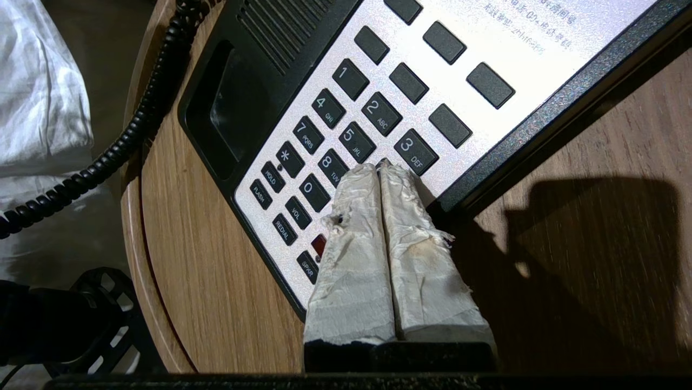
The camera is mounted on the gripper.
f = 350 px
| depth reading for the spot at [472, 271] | 15.9 cm |
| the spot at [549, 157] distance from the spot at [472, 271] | 5.9 cm |
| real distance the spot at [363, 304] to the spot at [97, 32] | 46.9 cm |
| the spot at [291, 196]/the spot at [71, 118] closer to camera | the spot at [291, 196] |
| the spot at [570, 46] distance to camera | 9.9 cm |
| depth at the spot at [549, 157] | 14.1 cm |
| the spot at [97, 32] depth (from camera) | 38.4 cm |
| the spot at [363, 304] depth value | 7.4 cm |
